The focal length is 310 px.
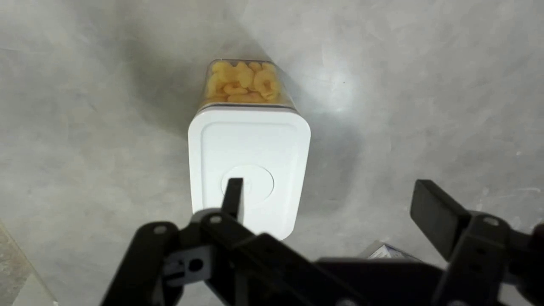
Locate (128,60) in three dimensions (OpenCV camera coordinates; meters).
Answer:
(-0.173, -0.112, 0.373)

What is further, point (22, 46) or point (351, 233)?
point (351, 233)

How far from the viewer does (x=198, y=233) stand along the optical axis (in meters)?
0.112

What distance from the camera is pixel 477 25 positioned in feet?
1.323

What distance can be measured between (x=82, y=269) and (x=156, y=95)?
0.402 m

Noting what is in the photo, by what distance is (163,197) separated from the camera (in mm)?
505

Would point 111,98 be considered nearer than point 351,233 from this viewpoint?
Yes

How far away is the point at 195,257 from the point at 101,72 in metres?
0.349

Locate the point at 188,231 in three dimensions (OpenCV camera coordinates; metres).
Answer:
(-0.031, 0.028, 0.114)

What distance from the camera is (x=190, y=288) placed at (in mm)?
653

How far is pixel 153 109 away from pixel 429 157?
0.435m

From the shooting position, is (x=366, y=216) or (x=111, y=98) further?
(x=366, y=216)

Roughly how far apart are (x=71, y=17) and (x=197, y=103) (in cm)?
16.3

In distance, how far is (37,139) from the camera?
41.9 centimetres

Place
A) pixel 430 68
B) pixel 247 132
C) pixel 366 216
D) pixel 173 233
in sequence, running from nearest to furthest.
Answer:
pixel 173 233
pixel 247 132
pixel 430 68
pixel 366 216

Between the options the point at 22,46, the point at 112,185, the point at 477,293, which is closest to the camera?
the point at 477,293

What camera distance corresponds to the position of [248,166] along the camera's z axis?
281mm

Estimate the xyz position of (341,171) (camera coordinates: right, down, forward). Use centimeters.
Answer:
(11.2, 2.8, 51.1)

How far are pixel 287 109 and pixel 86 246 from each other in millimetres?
490

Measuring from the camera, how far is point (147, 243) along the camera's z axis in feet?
0.324

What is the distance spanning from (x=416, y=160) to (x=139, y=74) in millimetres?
435

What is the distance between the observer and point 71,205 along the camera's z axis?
493 millimetres

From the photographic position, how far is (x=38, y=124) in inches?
16.03
